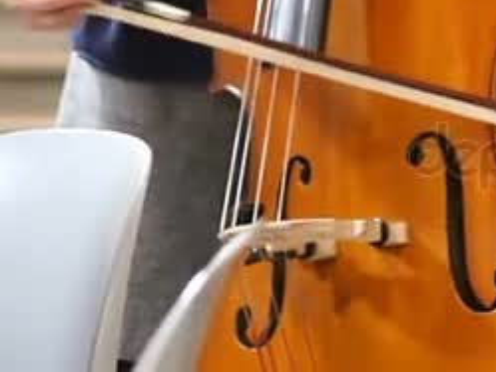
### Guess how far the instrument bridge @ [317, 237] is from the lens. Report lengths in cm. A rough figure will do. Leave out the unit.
273

